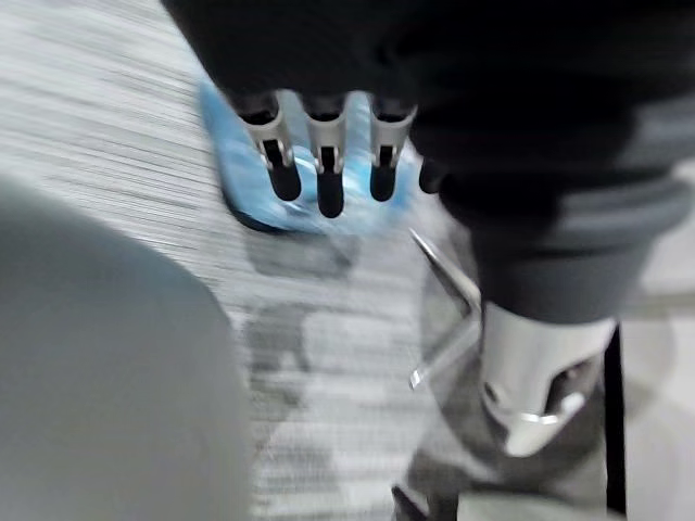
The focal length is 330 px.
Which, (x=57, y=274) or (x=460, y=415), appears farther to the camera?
(x=460, y=415)

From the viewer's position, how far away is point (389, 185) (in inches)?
6.69

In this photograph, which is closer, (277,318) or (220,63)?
(220,63)

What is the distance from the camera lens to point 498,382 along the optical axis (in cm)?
7.0

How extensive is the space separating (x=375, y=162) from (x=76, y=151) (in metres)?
0.548

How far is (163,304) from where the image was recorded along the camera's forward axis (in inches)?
5.84

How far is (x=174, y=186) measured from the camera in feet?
1.729

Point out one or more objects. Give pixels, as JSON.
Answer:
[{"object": "blue bag", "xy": [364, 212]}]

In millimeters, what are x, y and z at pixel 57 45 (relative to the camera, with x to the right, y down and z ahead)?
(-460, -344, 489)

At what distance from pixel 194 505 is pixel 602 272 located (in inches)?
6.81

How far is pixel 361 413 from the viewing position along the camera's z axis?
60.5 cm

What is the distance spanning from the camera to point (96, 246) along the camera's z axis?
135 millimetres

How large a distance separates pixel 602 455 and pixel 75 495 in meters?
1.121

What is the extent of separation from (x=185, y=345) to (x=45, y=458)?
0.205 ft

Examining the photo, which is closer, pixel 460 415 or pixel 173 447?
pixel 173 447

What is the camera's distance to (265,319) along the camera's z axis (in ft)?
1.823

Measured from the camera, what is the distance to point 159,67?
0.545 metres

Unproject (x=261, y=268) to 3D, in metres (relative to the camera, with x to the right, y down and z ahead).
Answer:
(-0.168, -0.003, 0.564)
